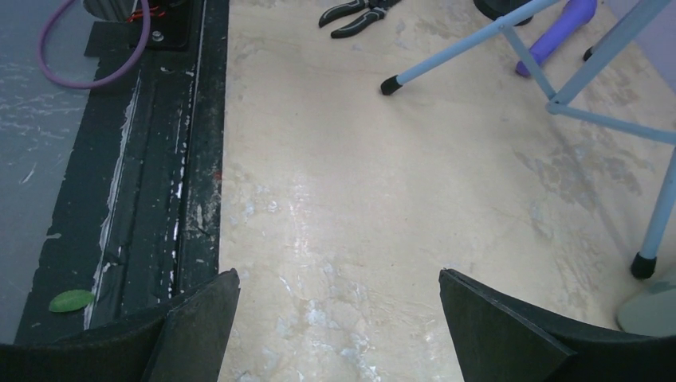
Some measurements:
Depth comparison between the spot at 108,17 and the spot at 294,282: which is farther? The spot at 108,17
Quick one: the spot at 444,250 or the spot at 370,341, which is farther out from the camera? The spot at 444,250
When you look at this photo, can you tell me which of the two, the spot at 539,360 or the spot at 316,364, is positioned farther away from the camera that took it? The spot at 316,364
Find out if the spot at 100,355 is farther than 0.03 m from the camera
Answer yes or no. Yes
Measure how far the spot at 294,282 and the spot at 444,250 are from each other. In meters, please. 0.161 m
